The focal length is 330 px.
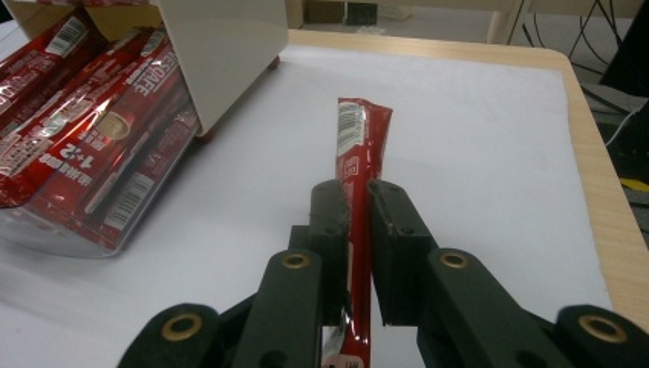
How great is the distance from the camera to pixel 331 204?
0.089 meters

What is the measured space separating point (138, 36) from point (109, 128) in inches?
3.85

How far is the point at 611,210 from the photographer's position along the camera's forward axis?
0.203 meters

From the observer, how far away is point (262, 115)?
279mm

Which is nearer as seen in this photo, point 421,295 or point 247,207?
point 421,295

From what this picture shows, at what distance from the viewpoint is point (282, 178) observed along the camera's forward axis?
0.739ft

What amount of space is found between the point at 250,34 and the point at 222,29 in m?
0.038

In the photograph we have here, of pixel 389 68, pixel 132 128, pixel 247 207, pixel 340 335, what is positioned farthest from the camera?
pixel 389 68

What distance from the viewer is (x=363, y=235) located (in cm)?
9.4

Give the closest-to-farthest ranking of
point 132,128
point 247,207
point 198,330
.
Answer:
point 198,330, point 132,128, point 247,207

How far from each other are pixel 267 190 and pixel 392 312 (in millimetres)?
152

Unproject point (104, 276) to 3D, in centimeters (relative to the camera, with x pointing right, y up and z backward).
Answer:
(-11.9, -5.0, -17.9)

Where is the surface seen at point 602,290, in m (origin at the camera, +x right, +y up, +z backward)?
(0.137, -0.052, -0.162)

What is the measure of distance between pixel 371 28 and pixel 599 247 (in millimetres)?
2076

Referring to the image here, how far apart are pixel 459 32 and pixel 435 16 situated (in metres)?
0.280

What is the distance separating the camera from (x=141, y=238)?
0.642 ft

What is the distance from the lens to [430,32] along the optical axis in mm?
1939

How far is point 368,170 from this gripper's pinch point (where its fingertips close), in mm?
14

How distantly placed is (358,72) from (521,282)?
23.2 centimetres

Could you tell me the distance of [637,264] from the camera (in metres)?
0.175

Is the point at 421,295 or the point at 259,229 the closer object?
the point at 421,295

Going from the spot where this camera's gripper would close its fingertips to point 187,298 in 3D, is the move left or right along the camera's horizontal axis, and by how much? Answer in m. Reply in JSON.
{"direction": "left", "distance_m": 0.078}

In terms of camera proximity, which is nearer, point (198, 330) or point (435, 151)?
point (198, 330)

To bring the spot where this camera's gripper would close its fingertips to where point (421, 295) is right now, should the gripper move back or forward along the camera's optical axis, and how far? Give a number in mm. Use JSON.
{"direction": "back", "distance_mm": 38}

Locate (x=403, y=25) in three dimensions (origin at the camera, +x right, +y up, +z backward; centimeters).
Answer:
(48.7, 97.1, -203.3)

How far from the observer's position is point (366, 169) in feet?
0.383

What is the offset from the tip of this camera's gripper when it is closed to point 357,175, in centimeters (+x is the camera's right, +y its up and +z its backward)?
(0.3, 0.9, -0.3)
